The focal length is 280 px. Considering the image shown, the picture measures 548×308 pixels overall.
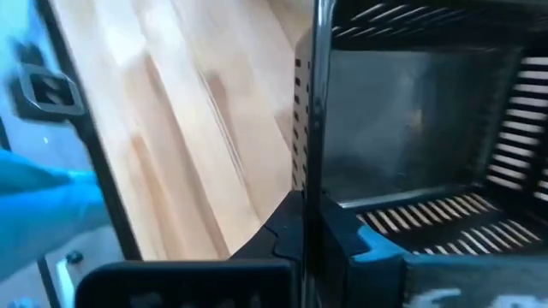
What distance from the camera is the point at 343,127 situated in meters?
0.196

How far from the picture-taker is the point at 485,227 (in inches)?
7.20

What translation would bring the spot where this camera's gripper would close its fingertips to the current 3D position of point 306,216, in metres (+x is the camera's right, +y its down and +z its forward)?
(-0.002, 0.001, -0.020)

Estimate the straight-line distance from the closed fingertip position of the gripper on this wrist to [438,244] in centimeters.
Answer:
11.8

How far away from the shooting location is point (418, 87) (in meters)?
0.198

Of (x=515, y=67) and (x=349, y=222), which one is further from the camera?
(x=515, y=67)

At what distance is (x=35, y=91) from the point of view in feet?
0.838

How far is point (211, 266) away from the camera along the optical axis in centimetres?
3.5

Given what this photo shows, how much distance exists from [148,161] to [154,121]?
1.58 inches

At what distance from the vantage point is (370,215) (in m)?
0.204

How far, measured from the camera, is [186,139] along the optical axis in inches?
10.30

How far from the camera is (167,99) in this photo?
268mm

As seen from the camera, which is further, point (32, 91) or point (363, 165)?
point (32, 91)

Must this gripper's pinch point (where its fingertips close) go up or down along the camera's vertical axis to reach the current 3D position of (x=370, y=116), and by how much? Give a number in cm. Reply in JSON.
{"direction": "up", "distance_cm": 4.6}

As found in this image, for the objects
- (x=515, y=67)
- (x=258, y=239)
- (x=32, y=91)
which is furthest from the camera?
(x=32, y=91)

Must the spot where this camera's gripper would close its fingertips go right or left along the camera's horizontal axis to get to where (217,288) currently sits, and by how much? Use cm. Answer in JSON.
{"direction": "left", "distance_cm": 1.9}

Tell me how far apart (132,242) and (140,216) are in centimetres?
2.9

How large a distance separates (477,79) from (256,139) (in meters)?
0.172

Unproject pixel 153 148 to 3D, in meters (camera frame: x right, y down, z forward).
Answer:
(-0.123, -0.006, 0.273)

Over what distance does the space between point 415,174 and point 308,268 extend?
0.154 meters

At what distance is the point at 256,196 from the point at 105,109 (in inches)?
7.46

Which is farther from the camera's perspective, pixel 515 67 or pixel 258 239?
pixel 515 67

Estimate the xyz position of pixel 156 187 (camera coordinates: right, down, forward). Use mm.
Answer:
(-120, 32, 271)

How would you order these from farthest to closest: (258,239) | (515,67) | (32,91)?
(32,91) > (515,67) > (258,239)

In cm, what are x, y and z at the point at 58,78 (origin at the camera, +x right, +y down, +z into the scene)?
(-22.4, -7.8, 28.0)

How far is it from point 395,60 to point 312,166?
144 millimetres

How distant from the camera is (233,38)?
0.248 metres
